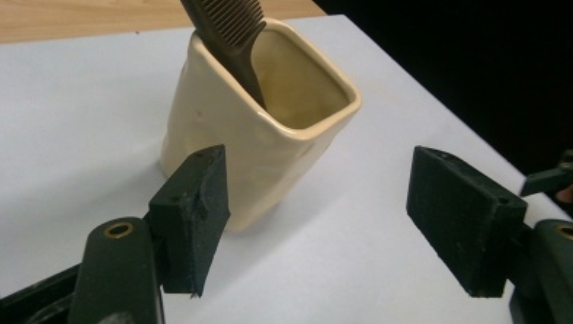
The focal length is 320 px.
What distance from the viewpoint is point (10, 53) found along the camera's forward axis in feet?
0.76

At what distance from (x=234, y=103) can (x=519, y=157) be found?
0.91 m

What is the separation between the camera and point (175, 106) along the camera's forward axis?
0.594ft

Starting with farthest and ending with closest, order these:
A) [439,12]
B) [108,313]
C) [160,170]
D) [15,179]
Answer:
[439,12]
[160,170]
[15,179]
[108,313]

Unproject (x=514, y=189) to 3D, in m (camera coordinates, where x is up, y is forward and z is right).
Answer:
(-0.040, 0.453, 0.330)

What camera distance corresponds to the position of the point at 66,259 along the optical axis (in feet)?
0.56

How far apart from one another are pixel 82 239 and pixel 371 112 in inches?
13.32

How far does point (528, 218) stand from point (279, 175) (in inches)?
16.48

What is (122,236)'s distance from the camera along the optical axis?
0.218ft

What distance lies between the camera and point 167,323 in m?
0.17

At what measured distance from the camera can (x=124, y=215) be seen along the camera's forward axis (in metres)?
0.20

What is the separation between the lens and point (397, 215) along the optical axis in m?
0.31

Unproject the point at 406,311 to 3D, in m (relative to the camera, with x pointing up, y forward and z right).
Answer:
(-0.118, 0.246, 0.094)

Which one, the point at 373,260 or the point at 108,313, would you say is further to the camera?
the point at 373,260

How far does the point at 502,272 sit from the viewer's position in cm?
7.4

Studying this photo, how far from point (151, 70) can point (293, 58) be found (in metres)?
0.15

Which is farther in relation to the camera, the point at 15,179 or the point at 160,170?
the point at 160,170

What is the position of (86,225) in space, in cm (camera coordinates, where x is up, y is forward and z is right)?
(-3.8, 18.4, -11.8)

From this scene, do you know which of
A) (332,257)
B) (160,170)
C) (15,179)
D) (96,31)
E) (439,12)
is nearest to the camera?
(15,179)

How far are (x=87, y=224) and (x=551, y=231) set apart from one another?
0.21 m

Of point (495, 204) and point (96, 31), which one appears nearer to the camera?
point (495, 204)

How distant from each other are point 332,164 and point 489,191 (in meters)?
0.24

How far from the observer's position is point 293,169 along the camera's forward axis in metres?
0.17
